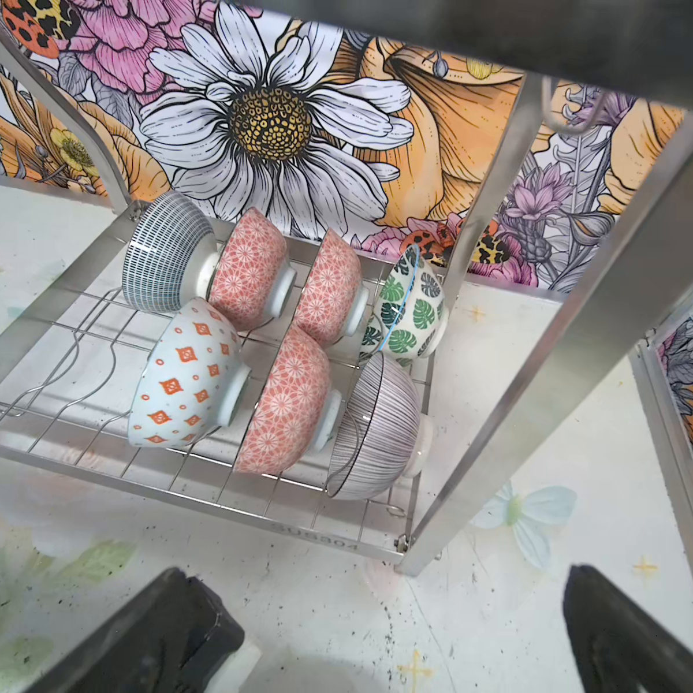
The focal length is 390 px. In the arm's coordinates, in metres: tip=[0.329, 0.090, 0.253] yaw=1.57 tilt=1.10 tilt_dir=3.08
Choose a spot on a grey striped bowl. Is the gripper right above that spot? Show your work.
Grey striped bowl: pixel (379, 429)
Where the gripper would land: (336, 645)
Offset right in the image ≈ 0.017 m
Offset up in the image ≈ 0.104 m
Image right, in the arm's axes = (cos(yaw), sin(yaw)) = (cos(1.57), sin(1.57)) = (0.001, 1.000)
Image up, in the arm's axes = (-sin(yaw), cos(yaw)) = (-1.000, 0.001)
Move = offset right × image right + offset up × image up = 0.017 × (0.001, 1.000) + 0.104 × (-1.000, 0.001) = (-0.104, 0.017) m
New position = tip + move = (0.329, 0.090) + (-0.104, 0.017) = (0.225, 0.107) m
Length of the move = √((-0.104)² + 0.017²) = 0.105 m
Lined up (within 0.02 m)? 0.105 ≥ 0.02, so no
